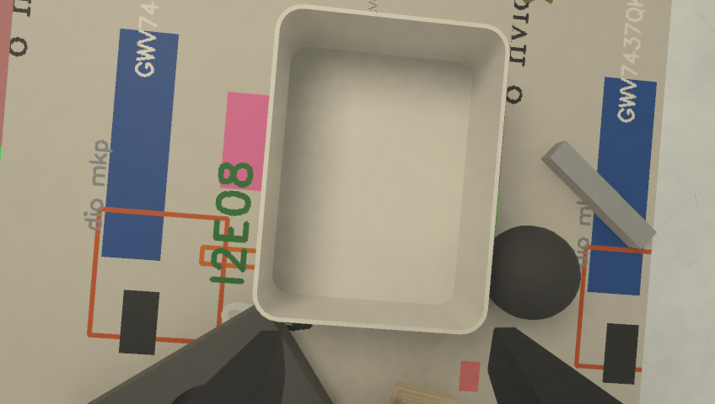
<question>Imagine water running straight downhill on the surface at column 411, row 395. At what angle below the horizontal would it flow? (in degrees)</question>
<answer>90°</answer>
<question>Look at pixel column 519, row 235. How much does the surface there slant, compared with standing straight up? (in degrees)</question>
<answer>23°</answer>
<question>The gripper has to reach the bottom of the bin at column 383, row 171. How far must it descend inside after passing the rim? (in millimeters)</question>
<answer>40 mm</answer>
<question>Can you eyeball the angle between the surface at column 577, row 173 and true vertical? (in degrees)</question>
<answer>90°</answer>
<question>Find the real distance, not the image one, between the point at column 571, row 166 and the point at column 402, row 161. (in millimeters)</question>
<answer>77 mm</answer>
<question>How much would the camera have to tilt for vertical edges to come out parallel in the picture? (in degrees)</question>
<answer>87°</answer>
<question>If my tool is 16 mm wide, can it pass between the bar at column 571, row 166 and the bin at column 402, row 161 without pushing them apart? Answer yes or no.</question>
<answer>Yes</answer>
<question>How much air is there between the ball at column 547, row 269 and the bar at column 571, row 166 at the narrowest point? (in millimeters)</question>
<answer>28 mm</answer>
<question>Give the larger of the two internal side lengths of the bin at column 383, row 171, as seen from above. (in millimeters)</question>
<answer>113 mm</answer>
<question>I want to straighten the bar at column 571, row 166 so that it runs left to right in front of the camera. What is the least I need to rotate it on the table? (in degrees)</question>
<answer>44°</answer>
